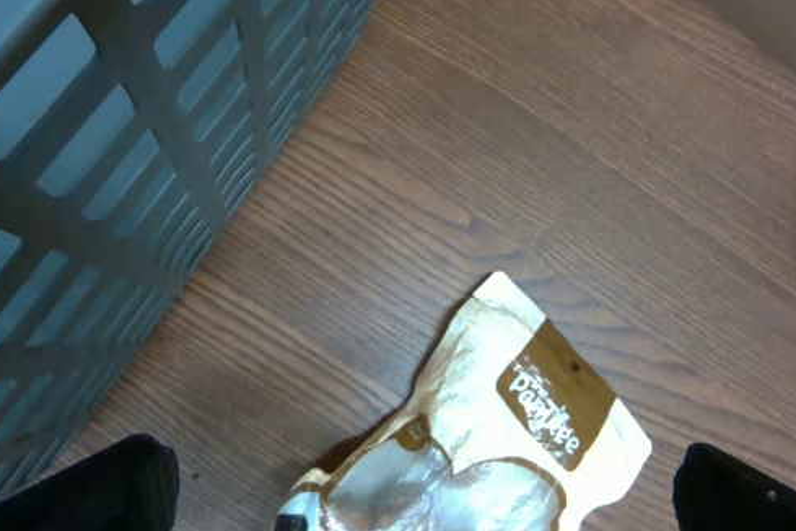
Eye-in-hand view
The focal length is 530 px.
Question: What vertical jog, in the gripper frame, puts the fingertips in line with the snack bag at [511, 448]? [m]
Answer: down: 0.14

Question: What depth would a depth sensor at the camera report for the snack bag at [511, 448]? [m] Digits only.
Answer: 0.29

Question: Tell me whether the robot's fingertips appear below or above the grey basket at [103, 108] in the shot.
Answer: below

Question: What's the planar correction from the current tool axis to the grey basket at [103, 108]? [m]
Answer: left: 0.07, up: 0.06

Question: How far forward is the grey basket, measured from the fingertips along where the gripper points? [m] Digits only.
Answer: 0.04

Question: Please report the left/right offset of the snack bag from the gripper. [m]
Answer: right: 0.05

